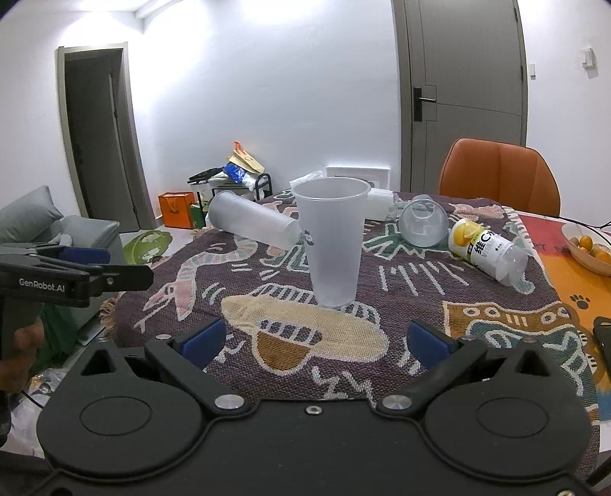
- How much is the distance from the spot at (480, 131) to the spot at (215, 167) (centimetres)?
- approximately 204.5 cm
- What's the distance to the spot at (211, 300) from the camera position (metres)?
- approximately 0.370 m
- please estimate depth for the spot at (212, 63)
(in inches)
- approximately 71.2 in
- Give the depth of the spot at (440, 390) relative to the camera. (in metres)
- approximately 0.060 m
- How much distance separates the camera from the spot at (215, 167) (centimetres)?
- approximately 224.6 cm
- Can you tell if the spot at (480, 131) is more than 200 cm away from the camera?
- nope
